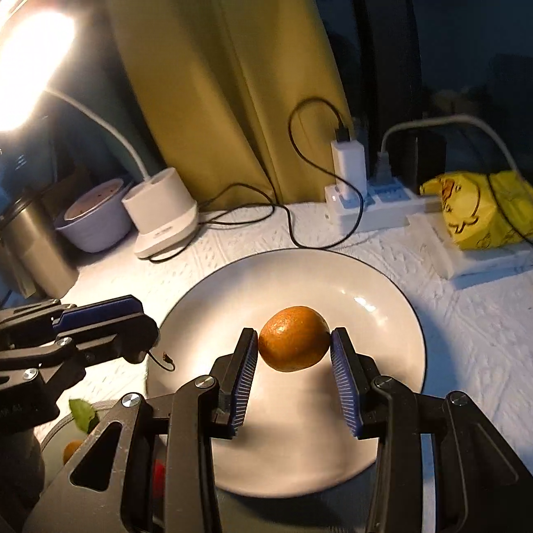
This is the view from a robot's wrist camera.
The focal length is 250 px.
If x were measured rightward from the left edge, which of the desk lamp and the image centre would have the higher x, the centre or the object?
The centre.

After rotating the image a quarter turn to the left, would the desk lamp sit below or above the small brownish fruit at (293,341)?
Below.

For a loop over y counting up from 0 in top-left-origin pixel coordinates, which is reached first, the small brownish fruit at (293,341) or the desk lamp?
The desk lamp.

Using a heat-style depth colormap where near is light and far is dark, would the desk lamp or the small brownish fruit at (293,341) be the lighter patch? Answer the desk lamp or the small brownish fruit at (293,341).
The small brownish fruit.

